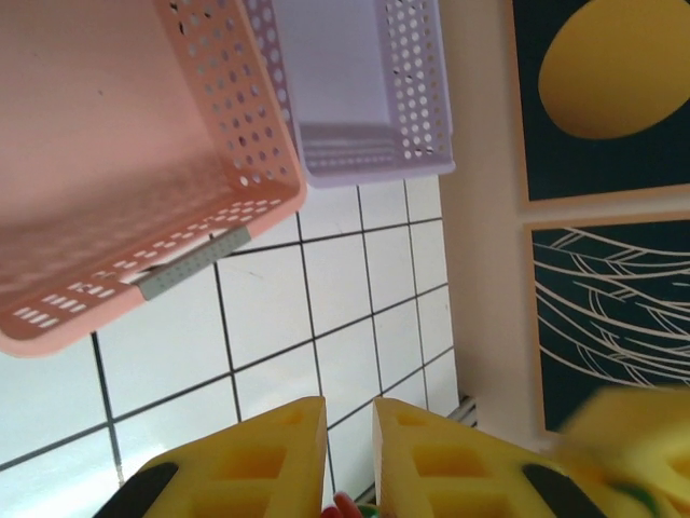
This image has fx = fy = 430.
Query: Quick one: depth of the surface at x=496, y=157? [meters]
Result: 0.637
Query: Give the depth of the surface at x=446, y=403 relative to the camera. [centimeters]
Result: 64.9
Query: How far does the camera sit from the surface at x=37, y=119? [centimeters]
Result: 26.1
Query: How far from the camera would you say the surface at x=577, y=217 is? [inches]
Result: 22.9
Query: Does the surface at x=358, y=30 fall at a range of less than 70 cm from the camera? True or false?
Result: True.
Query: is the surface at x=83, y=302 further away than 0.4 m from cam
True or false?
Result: False.
